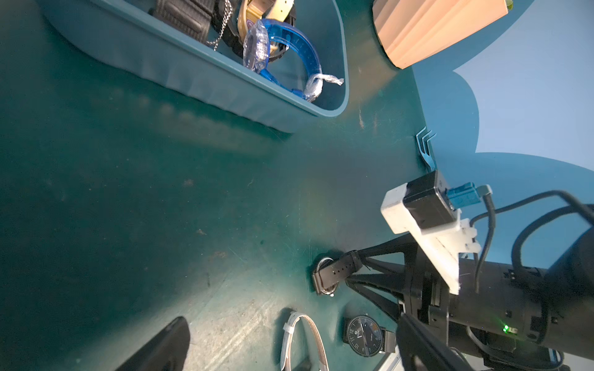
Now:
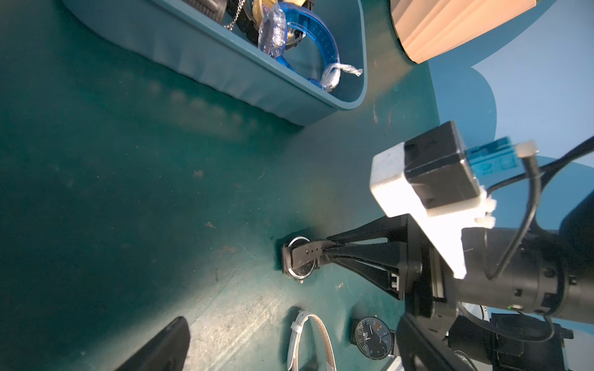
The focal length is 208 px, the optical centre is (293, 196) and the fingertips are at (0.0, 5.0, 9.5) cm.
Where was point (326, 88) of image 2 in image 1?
[309, 97]
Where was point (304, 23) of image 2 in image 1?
[287, 36]
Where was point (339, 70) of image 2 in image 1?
[321, 80]
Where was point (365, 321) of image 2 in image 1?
[356, 319]
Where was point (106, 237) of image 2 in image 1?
[99, 247]
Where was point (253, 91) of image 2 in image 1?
[239, 103]
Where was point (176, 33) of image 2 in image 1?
[162, 53]
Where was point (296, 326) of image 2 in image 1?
[288, 327]
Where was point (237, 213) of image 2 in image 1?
[227, 219]
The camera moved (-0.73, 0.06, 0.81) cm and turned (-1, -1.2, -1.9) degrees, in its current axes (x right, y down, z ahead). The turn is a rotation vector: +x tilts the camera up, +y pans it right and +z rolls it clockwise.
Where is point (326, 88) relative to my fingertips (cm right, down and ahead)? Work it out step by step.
Match in image 1: (309, 97)
Lens distortion: small
With the camera's turn undone = (309, 97) rotated by (1, 1.2, 1.9) degrees = (317, 93)
Shift in x = 317 - 326 = -9 px, too small to triangulate
Depth by eye: about 19.4 cm
Right of the camera: about 3.0 cm
Down from the camera: about -9.5 cm
Offset = (right, down, depth) - fingertips = (3.0, -9.5, 19.4) - (0.0, 5.0, 9.5) = (3.0, -14.5, 9.9) cm
Is that point where the fingertips would close? no
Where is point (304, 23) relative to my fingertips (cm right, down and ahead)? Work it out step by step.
Match in image 1: (287, 36)
Lens distortion: small
With the camera's turn undone = (287, 36) rotated by (1, 1.2, 1.9) degrees = (297, 30)
Shift in x = 297 - 304 = -7 px, too small to triangulate
Depth by eye: about 19.1 cm
Right of the camera: about 1.0 cm
Down from the camera: about -15.0 cm
Offset = (right, down, depth) - fingertips = (1.0, -15.0, 19.1) - (0.0, 5.0, 9.5) = (1.0, -20.0, 9.6) cm
Is that point where the fingertips would close? no
